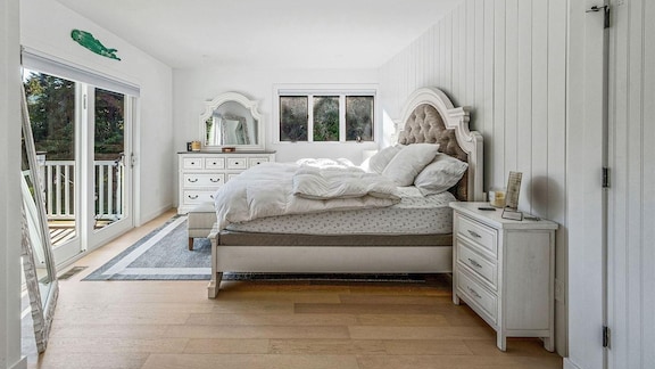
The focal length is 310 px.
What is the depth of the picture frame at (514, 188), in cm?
180.9
